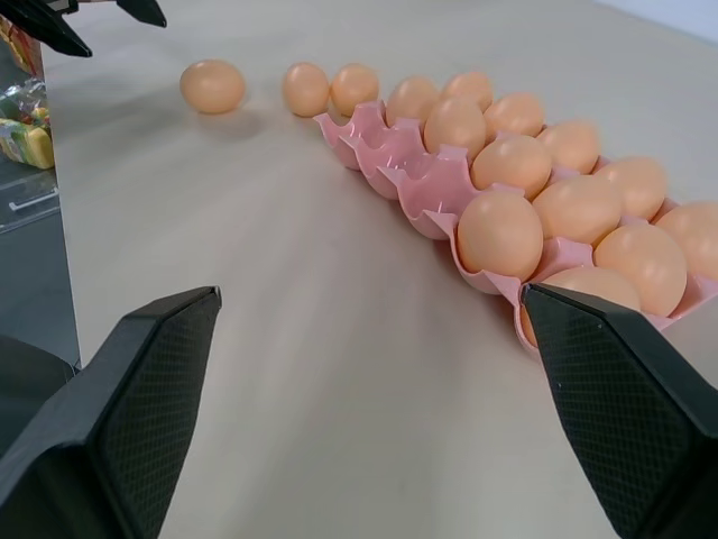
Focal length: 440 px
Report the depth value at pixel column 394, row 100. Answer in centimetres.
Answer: 32.1
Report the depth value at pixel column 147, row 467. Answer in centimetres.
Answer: 6.5
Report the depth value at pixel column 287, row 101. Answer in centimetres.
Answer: 36.3
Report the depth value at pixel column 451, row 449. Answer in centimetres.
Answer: 17.4
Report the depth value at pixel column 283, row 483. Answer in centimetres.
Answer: 16.3
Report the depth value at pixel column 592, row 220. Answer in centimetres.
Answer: 22.4
